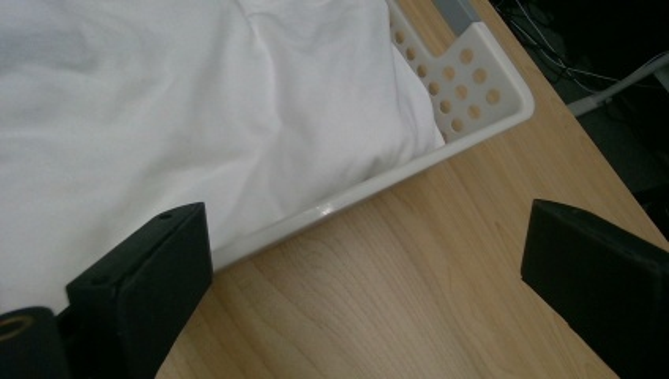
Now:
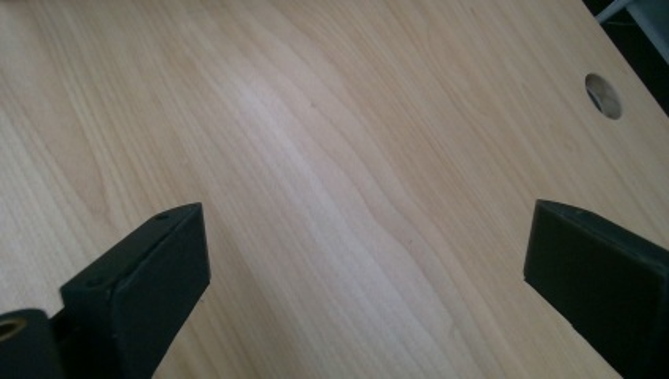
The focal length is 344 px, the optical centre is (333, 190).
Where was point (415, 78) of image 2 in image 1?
[431, 344]
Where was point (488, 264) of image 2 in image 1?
out of view
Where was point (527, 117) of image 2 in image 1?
[557, 358]
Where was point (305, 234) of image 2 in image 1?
out of view
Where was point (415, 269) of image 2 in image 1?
out of view
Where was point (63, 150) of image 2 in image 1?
out of view
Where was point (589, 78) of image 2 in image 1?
hidden
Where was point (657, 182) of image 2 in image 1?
out of view
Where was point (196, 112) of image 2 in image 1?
out of view
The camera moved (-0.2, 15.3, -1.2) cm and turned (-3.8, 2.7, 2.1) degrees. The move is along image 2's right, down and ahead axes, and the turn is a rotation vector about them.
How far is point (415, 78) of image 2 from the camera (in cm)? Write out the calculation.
Match in image 1: (431, 344)
Lens distortion: small
Corrected for the turn = (431, 344) rotated by (3.8, -2.7, -2.1) degrees = (416, 312)
Shift in y = 312 - 78 = 234 px
Pixels from centre = 312 - 190 = 122 px
Depth = (focal length × move down - pixels from centre × move ahead) / shift = (344 × 15.3 - 122 × (-1.2)) / 234 = (5263.2 - (-146.4)) / 234 = 5409.6 / 234 = 23.1 cm
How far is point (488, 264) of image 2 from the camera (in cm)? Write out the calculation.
Match in image 1: out of view, so can't triangulate
Depth by eye ≈ 20.4 cm
